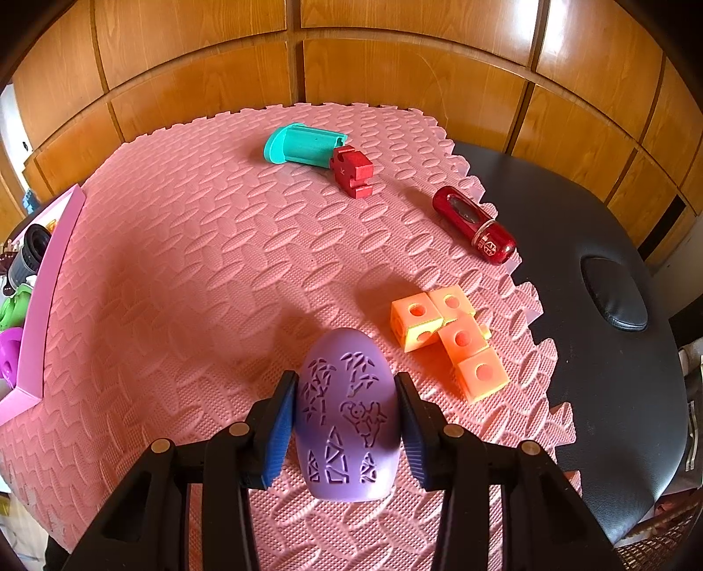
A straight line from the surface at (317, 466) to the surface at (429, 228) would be 17.4cm long.
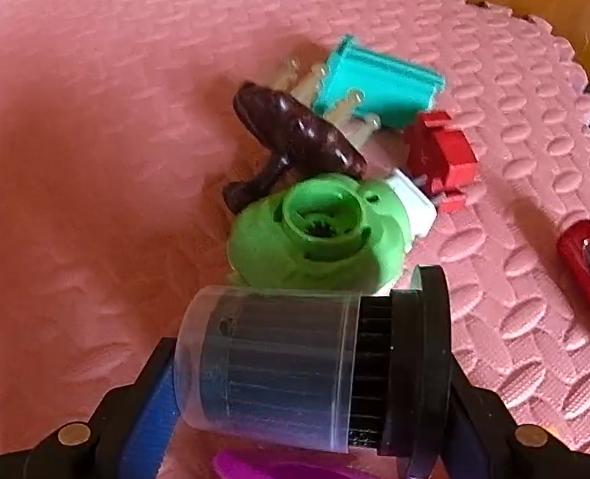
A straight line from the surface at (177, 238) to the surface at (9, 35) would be 28.5cm long.
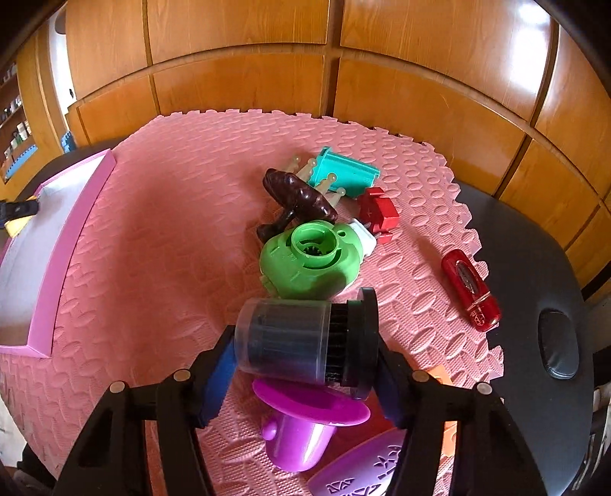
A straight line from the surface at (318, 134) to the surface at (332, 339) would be 30.7cm long.
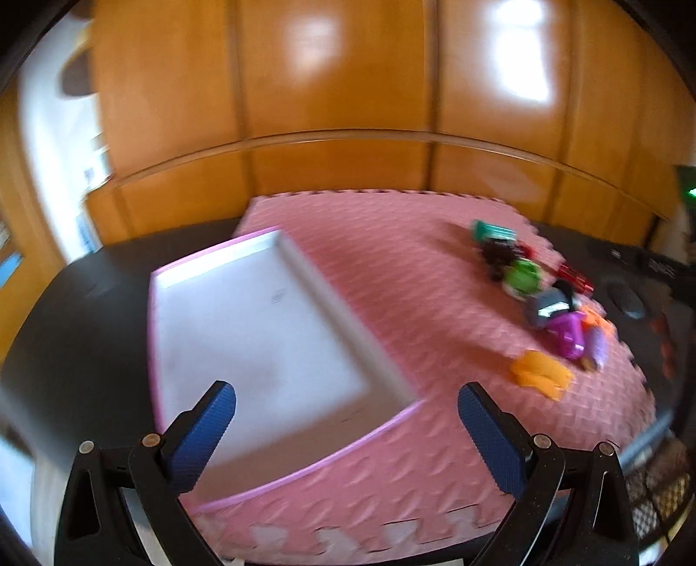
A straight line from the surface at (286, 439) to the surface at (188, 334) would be 16.3cm long.
